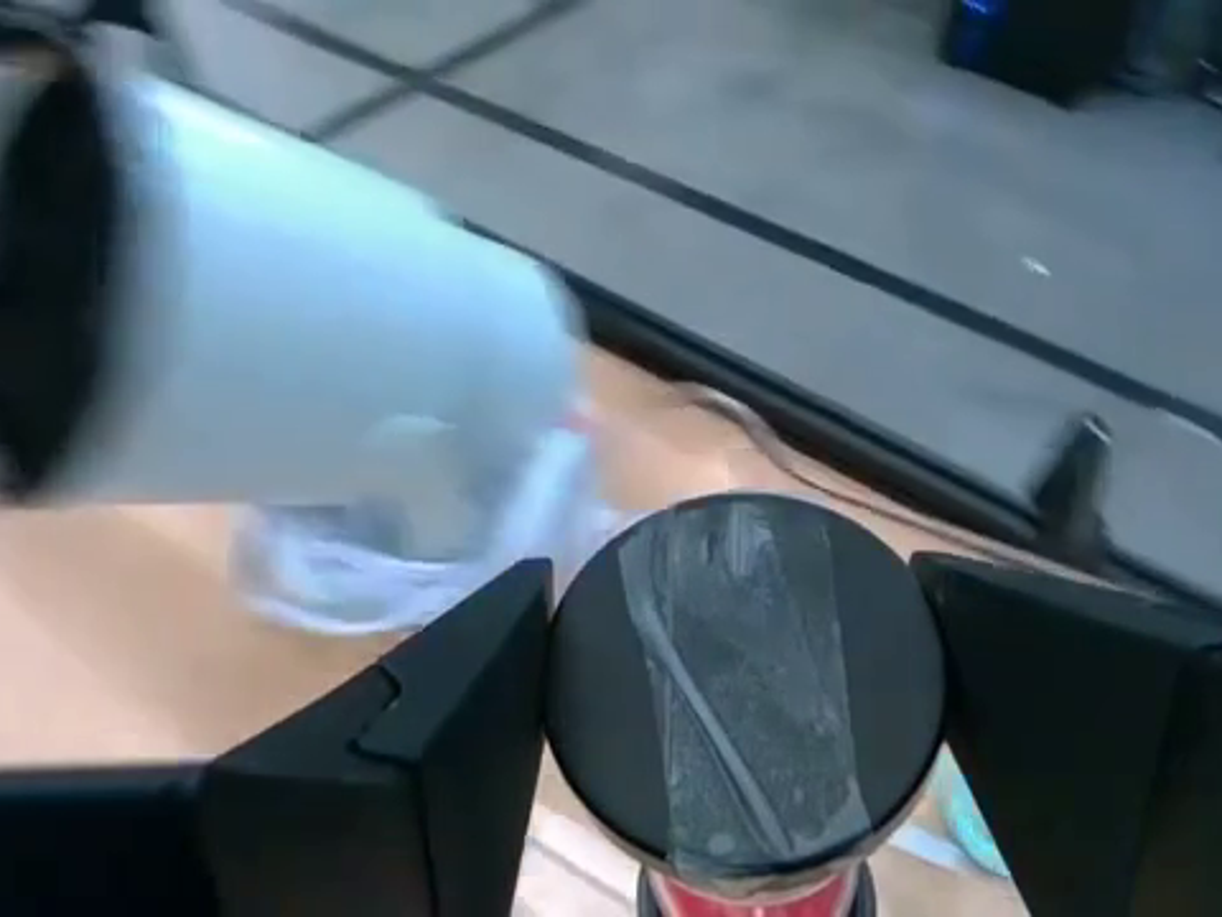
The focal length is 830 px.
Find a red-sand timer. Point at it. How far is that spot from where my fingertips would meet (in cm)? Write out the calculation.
Where the fingertips would meet: at (743, 598), depth ~ 10.9 cm
Red-sand timer: at (744, 676), depth ~ 9.2 cm
Forward = object depth - fingertip depth = 9.2 - 10.9 = -1.7 cm
Right of the fingertips ~ -0.2 cm
Down from the fingertips ~ 0.6 cm
Straight-line distance = sqrt(forward**2 + right**2 + down**2) = sqrt((-1.7)**2 + (-0.2)**2 + 0.6**2) = 1.8 cm
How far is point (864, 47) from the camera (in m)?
2.57
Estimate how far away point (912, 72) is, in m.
2.50
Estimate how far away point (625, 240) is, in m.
1.86
